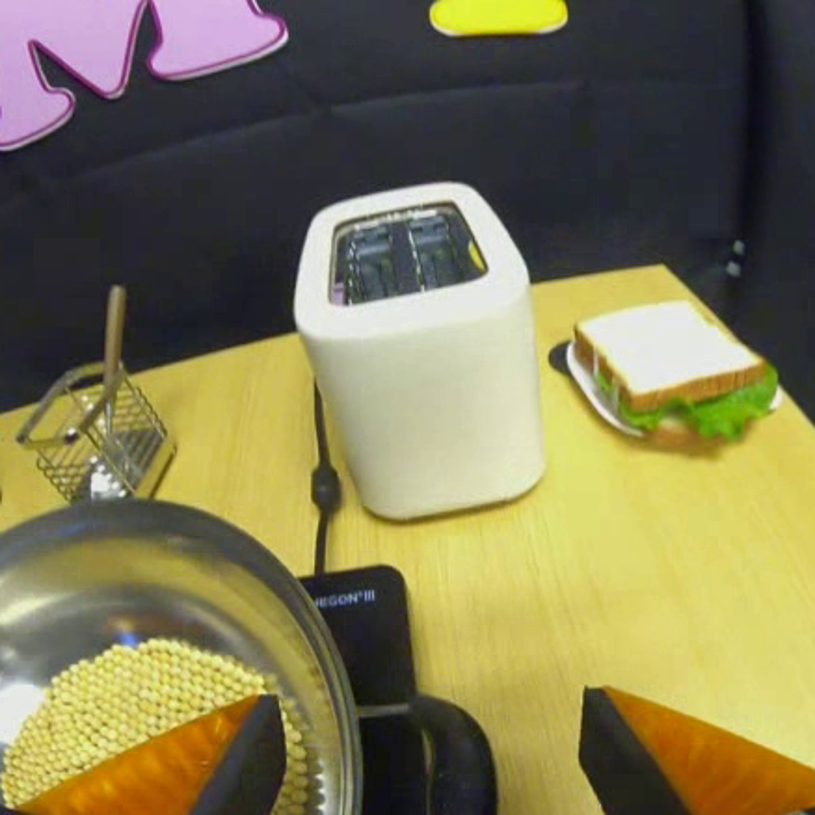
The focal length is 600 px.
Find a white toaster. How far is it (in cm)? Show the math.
Position in the image: (421, 356)
Edges: (313, 373), (535, 329)
Size in pixels = sqrt((535 - 313)^2 + (373 - 329)^2) = 226 px
Physical size: about 11.7 cm
Depth = focal length * physical size / size in pixels = 600 * 11.7 / 226 = 31.1 cm
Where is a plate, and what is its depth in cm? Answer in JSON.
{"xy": [598, 399], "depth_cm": 42.1}
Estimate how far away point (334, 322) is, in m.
0.287
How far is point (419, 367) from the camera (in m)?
0.297
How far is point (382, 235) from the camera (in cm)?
37.4
